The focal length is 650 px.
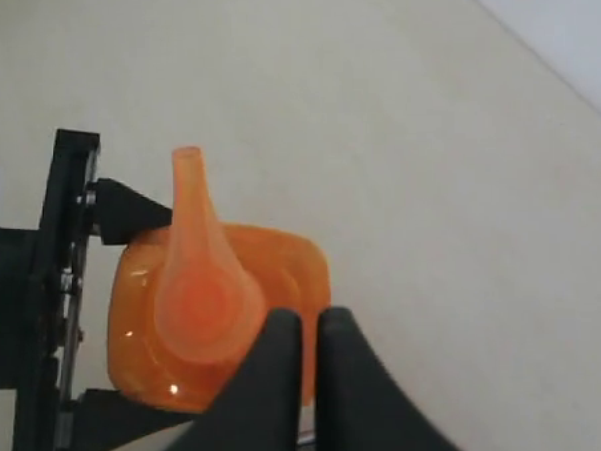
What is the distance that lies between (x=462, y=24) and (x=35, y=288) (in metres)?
0.53

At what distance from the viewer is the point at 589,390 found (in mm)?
454

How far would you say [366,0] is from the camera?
66.6 cm

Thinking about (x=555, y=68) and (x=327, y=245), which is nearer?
(x=327, y=245)

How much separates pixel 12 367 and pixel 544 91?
519mm

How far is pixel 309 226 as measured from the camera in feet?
1.69

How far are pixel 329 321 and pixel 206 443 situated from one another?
40mm

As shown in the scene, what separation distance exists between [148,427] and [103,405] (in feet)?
0.06

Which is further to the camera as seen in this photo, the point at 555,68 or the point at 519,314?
the point at 555,68

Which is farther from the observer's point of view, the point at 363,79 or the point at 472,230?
the point at 363,79

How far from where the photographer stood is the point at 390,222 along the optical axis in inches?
20.49

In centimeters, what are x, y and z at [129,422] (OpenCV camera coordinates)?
(-6.5, 7.5, 26.0)

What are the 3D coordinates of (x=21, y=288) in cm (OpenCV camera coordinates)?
(-10.3, 2.3, 25.0)

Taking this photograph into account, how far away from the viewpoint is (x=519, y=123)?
58.2 centimetres

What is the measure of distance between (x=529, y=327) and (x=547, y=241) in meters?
0.08

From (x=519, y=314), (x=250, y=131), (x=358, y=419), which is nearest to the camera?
(x=358, y=419)

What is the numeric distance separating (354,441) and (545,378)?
0.42 metres

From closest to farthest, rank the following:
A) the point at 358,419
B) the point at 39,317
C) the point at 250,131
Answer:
1. the point at 358,419
2. the point at 39,317
3. the point at 250,131

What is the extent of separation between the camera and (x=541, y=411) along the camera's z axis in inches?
17.53

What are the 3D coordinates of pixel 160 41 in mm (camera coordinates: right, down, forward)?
(-134, -176, 622)

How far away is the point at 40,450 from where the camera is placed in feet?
0.81

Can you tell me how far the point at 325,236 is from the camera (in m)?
0.51

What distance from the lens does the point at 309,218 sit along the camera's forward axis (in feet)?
1.70
